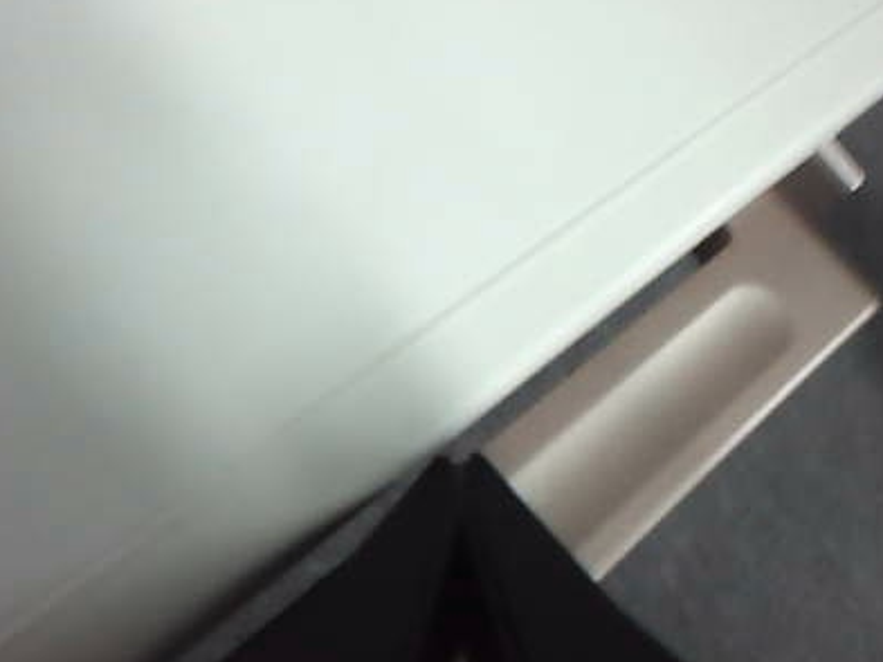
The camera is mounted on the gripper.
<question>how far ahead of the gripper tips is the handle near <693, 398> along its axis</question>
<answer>Close to 28 millimetres.</answer>
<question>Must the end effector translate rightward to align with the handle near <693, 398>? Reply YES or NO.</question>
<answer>YES</answer>
